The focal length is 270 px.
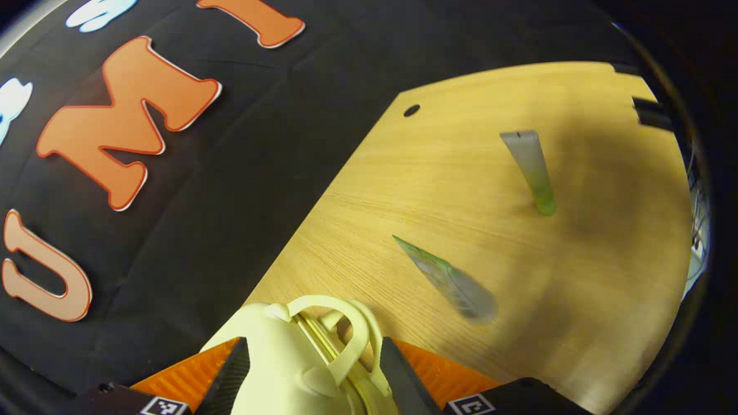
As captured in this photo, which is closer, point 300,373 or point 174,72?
point 300,373

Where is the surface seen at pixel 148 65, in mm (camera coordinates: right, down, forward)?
(-431, -368, 333)

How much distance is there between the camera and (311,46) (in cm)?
48.3

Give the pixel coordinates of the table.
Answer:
(578, 324)

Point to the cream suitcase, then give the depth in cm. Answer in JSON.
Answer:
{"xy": [292, 414], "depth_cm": 15.5}

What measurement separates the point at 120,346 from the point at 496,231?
896 mm

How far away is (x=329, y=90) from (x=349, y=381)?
614 millimetres

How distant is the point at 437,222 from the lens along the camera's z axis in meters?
0.352

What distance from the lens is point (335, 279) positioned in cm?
44.0

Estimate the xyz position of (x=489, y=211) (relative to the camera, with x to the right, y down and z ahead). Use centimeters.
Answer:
(14.6, 0.2, 29.6)

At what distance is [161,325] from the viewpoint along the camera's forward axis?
0.465 meters

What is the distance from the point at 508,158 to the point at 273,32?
0.536 meters

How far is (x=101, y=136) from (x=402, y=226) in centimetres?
63.2

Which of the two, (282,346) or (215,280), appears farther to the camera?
(215,280)

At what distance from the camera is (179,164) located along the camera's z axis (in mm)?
456

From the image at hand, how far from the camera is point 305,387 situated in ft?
0.595

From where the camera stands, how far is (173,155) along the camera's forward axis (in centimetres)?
44.0

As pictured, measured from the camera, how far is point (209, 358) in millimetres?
90
